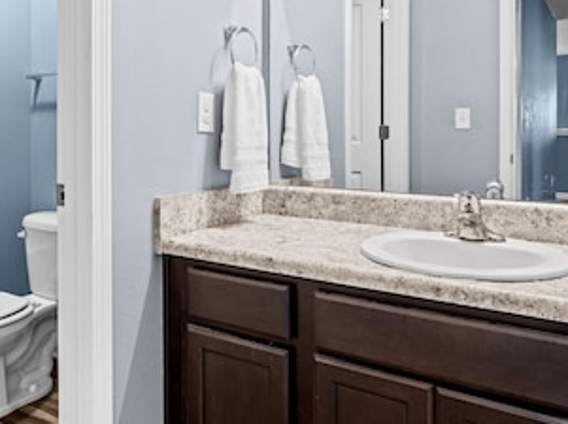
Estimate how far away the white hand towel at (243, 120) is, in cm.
174.6
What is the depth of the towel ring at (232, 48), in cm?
188.1
